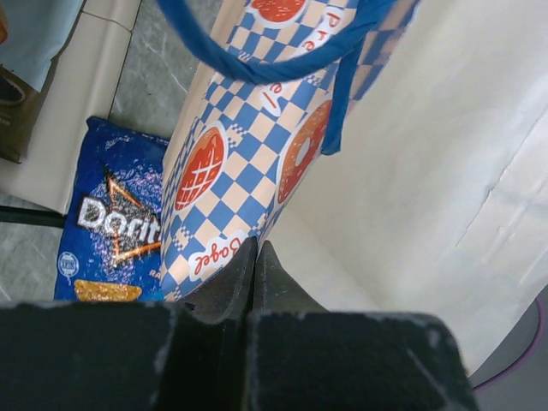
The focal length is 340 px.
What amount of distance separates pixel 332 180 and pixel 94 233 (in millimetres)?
283

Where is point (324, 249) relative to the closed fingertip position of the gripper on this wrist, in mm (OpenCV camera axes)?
(71, 35, 271)

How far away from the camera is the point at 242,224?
0.476 ft

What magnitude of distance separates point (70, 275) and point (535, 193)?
0.56 meters

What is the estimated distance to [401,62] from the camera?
0.39 metres

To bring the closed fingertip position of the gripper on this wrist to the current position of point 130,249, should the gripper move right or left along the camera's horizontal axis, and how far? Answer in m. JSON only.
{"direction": "left", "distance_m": 0.157}

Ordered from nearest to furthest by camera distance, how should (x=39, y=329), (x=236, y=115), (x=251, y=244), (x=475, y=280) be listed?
(x=39, y=329), (x=251, y=244), (x=236, y=115), (x=475, y=280)

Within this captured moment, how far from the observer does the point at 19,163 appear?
376mm

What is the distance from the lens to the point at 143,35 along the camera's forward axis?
0.40 metres

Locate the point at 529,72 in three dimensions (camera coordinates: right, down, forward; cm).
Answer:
(29.7, -15.6, 38.3)

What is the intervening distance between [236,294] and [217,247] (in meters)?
0.06

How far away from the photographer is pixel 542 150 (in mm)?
390

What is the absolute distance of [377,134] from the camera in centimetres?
40.0

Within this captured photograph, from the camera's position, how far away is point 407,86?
392 millimetres

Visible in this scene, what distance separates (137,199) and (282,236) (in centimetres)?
17.6

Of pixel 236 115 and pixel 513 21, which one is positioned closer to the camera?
pixel 236 115

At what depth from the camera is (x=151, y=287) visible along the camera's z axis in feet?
1.27

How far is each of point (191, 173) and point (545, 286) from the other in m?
0.46

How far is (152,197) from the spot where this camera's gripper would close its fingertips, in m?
0.27

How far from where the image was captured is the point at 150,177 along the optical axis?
376 millimetres

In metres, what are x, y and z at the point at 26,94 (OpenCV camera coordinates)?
(-0.265, -0.122, 0.356)

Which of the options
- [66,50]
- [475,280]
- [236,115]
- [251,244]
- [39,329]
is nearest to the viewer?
[39,329]

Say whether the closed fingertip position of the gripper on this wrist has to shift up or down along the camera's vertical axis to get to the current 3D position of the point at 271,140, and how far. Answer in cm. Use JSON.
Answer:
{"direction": "up", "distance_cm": 4.7}

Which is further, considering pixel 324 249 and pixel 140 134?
pixel 324 249

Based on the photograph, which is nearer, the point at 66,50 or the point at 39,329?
the point at 39,329

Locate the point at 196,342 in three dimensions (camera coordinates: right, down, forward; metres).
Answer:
(-0.010, 0.017, 0.043)
